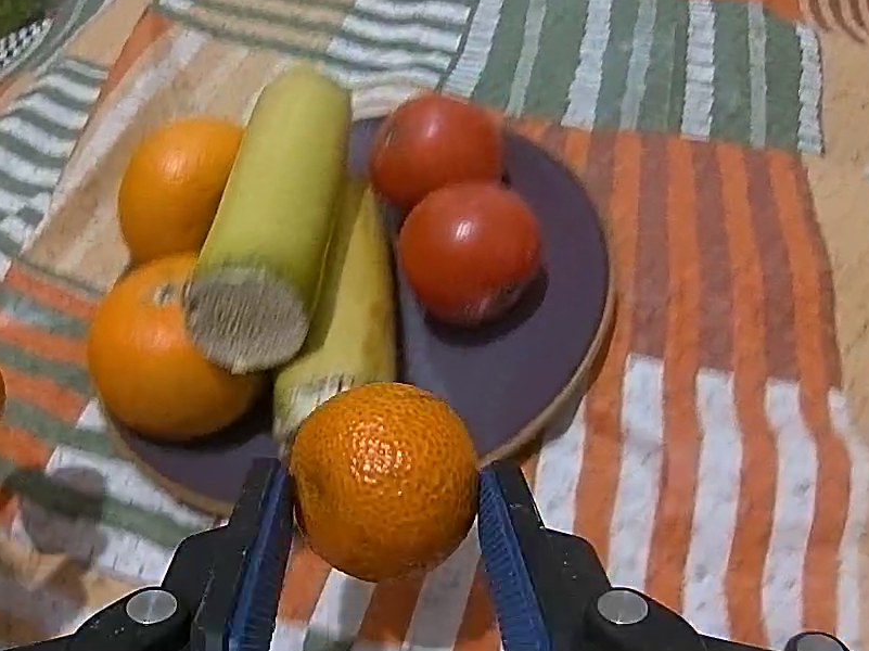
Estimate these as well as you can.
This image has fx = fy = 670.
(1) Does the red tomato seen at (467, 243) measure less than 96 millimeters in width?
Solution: Yes
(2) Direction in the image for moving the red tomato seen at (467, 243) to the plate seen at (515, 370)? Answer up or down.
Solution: down
